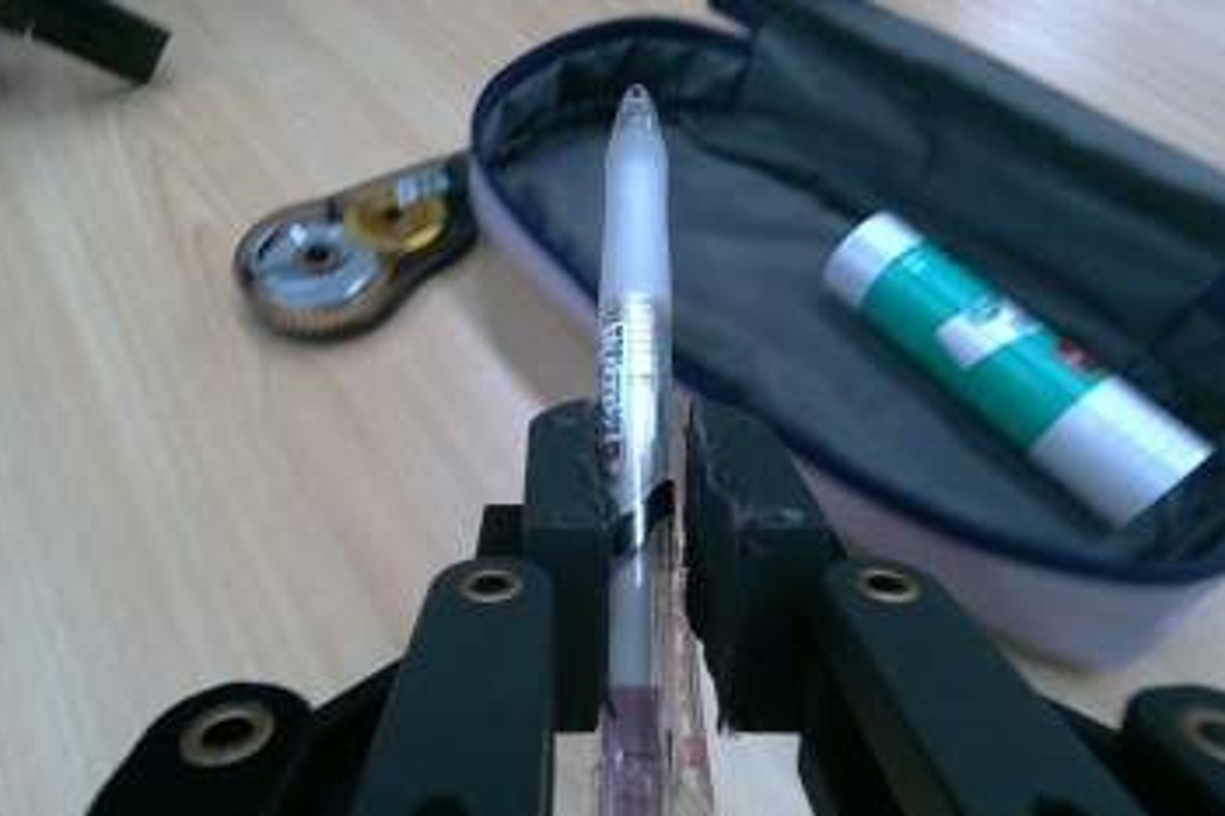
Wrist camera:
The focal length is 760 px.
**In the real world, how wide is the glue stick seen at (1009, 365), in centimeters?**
approximately 2.6cm

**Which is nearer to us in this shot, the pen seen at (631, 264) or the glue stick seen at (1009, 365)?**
the pen

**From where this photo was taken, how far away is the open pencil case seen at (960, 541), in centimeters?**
approximately 14.8cm

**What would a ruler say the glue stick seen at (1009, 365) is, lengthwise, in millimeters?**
approximately 95mm

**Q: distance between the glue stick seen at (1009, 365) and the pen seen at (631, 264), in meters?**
approximately 0.111m

